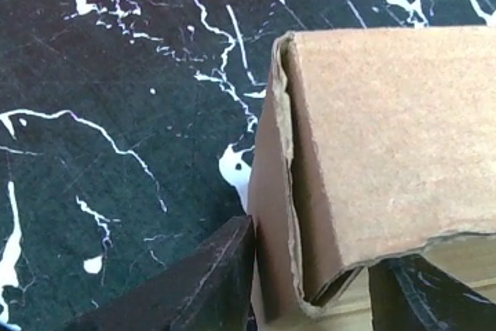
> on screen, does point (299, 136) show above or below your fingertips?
Above.
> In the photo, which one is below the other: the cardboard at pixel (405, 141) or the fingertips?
The fingertips.
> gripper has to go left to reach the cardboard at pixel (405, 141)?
No.
